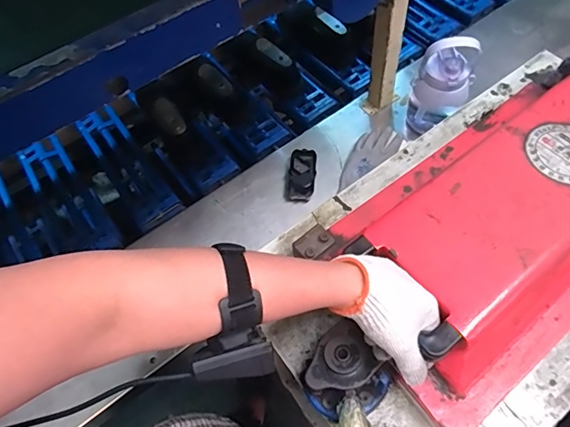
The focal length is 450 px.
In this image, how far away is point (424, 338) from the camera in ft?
1.503

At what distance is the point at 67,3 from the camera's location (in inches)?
24.72

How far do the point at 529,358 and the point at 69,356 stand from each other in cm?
47.7

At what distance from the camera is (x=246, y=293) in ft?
1.226

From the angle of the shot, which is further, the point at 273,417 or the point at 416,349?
the point at 273,417

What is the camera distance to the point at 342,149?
921mm

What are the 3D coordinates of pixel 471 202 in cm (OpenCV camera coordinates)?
(21.9, -1.4, 52.4)

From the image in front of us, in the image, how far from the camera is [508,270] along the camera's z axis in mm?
486

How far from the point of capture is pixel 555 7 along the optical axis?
1.099 m

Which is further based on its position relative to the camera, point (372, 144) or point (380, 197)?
point (372, 144)

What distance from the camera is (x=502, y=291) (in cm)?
47.9

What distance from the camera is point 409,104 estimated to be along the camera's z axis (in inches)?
37.48

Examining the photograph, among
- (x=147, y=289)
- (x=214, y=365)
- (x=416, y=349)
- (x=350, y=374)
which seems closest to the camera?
(x=147, y=289)

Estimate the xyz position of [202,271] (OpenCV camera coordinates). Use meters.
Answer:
(-0.063, 0.044, 0.356)

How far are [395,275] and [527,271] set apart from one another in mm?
150

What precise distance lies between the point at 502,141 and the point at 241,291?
0.401 meters

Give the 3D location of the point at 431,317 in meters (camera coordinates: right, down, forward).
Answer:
(0.148, 0.103, 0.460)

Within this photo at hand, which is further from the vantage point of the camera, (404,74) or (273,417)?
(273,417)

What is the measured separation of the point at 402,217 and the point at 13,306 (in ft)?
1.279

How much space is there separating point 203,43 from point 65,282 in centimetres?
41.1

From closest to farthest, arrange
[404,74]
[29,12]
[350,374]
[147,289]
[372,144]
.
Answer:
[147,289], [350,374], [29,12], [372,144], [404,74]

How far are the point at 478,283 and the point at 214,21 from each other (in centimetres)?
46.1

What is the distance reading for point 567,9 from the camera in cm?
109.1
